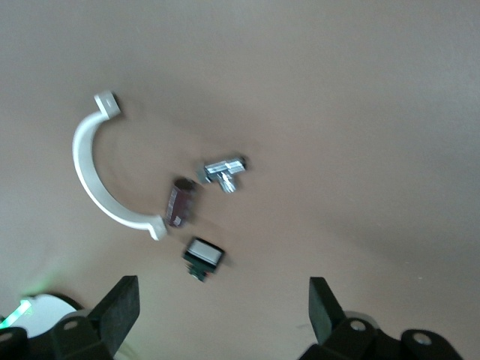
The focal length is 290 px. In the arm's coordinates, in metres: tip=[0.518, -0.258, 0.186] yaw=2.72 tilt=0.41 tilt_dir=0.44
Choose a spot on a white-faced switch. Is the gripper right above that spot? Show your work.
White-faced switch: at (202, 256)
Where the gripper would land: (278, 173)
Error right in the picture ≈ -0.095 m
Error up in the picture ≈ -0.117 m
Picture right, in the arm's axes = (cos(yaw), sin(yaw)) = (cos(2.72), sin(2.72)) = (-0.912, 0.409)
Picture up, in the arm's axes = (-sin(yaw), cos(yaw)) = (-0.409, -0.912)
Move = error right · picture right + error up · picture up = -0.095 · (-0.912, 0.409) + (-0.117) · (-0.409, -0.912) = (0.134, 0.068) m
New position = tip + move = (0.518, -0.258) + (0.134, 0.068) = (0.652, -0.190) m
Length of the move = √(0.134² + 0.068²) = 0.150 m
Lined up (within 0.02 m)? 0.150 ≥ 0.02, so no
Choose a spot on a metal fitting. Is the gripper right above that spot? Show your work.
Metal fitting: at (224, 172)
Where the gripper would land: (278, 173)
Error right in the picture ≈ -0.058 m
Error up in the picture ≈ 0.005 m
Picture right, in the arm's axes = (cos(yaw), sin(yaw)) = (cos(2.72), sin(2.72)) = (-0.912, 0.409)
Picture up, in the arm's axes = (-sin(yaw), cos(yaw)) = (-0.409, -0.912)
Move = error right · picture right + error up · picture up = -0.058 · (-0.912, 0.409) + 0.005 · (-0.409, -0.912) = (0.051, -0.028) m
New position = tip + move = (0.518, -0.258) + (0.051, -0.028) = (0.569, -0.286) m
Length of the move = √(0.051² + (-0.028)²) = 0.058 m
Lined up (within 0.02 m)? 0.058 ≥ 0.02, so no
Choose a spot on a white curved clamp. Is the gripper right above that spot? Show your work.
White curved clamp: at (94, 176)
Where the gripper would land: (278, 173)
Error right in the picture ≈ -0.262 m
Error up in the picture ≈ -0.026 m
Picture right, in the arm's axes = (cos(yaw), sin(yaw)) = (cos(2.72), sin(2.72)) = (-0.912, 0.409)
Picture up, in the arm's axes = (-sin(yaw), cos(yaw)) = (-0.409, -0.912)
Move = error right · picture right + error up · picture up = -0.262 · (-0.912, 0.409) + (-0.026) · (-0.409, -0.912) = (0.250, -0.083) m
New position = tip + move = (0.518, -0.258) + (0.250, -0.083) = (0.768, -0.341) m
Length of the move = √(0.250² + (-0.083)²) = 0.263 m
Lined up (within 0.02 m)? 0.263 ≥ 0.02, so no
